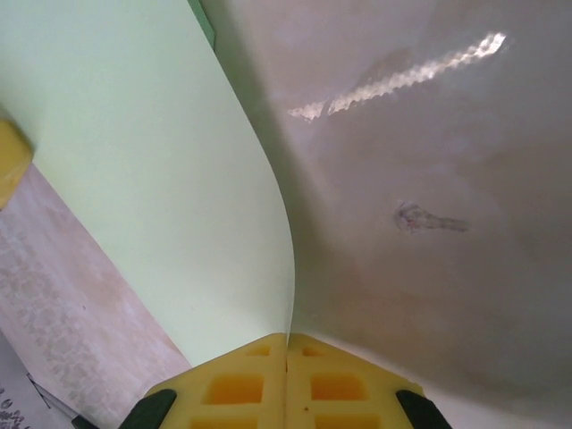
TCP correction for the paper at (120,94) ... 1.9 inches left / 2.4 inches up
